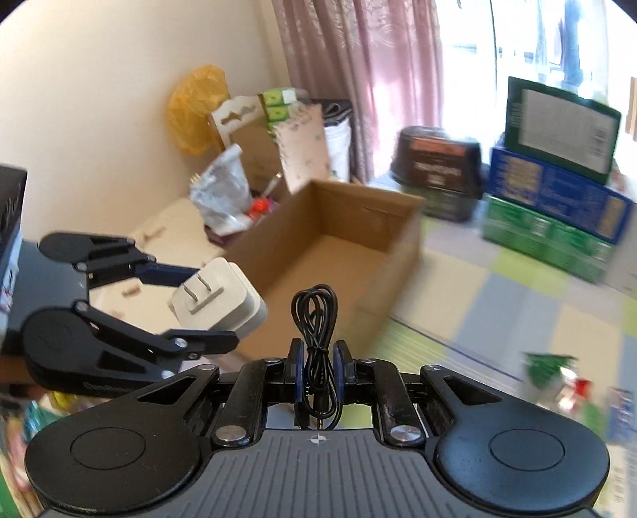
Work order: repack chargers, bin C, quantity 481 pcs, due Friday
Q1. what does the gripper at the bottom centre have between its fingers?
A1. a bundled black cable

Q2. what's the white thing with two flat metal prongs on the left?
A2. a plug-in power adapter

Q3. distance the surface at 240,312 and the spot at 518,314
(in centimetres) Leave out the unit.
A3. 41.2

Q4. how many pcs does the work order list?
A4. 481 pcs

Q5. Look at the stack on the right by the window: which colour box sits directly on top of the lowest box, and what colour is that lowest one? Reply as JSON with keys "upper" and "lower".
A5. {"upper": "blue", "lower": "green"}

